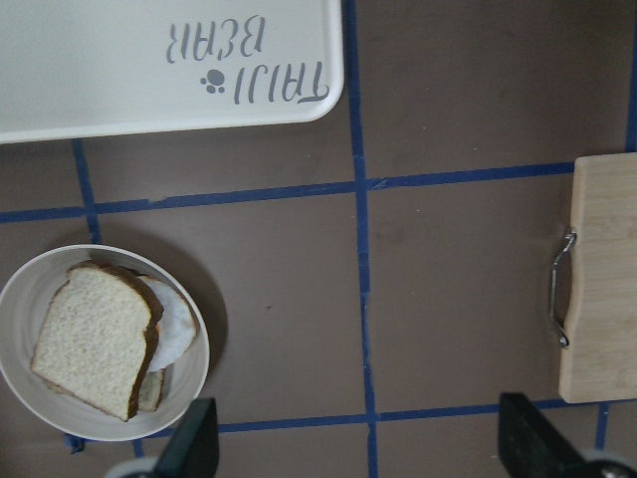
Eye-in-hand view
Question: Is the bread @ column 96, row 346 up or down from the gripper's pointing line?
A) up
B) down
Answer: B

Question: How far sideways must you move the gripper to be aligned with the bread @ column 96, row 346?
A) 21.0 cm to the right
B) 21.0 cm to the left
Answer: B

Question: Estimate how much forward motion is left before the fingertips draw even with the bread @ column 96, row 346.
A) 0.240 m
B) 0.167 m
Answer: A

